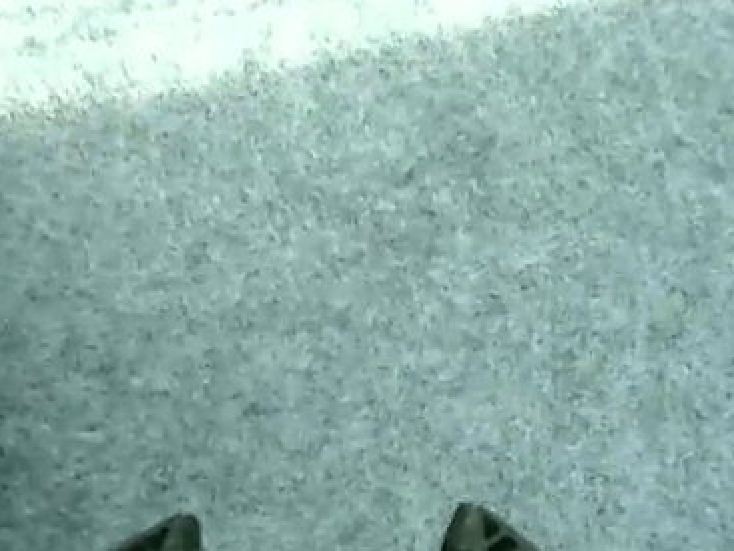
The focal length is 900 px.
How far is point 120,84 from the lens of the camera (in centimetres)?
19.0

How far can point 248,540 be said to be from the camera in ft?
0.530

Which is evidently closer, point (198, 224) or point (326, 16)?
point (198, 224)

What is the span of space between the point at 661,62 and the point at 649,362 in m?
0.084

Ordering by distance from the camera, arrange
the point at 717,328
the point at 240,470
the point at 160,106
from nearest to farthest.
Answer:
the point at 240,470 < the point at 160,106 < the point at 717,328

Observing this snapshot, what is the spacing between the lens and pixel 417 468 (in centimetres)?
17.9

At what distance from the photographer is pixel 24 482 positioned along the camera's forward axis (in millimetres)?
152

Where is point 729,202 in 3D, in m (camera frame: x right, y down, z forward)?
(0.089, -0.017, 0.236)

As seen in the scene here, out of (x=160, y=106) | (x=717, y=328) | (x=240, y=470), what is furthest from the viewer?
(x=717, y=328)

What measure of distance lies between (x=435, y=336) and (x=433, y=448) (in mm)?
24

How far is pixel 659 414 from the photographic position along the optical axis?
0.671 feet

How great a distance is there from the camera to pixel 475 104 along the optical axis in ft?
0.725

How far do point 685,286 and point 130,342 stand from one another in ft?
0.430

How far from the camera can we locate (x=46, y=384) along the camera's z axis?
160 millimetres

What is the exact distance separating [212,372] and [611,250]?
3.98 inches

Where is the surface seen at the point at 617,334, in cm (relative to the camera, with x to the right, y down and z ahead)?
(5.6, 1.4, 20.9)

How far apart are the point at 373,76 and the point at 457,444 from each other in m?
0.087

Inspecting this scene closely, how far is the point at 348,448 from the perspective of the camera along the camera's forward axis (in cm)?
17.6

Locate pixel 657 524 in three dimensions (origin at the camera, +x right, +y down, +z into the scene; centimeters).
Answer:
(6.1, 5.3, 19.3)

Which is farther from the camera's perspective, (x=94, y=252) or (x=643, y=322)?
(x=643, y=322)

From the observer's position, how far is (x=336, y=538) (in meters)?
0.168

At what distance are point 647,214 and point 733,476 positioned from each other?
0.064 metres

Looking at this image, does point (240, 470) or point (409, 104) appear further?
point (409, 104)
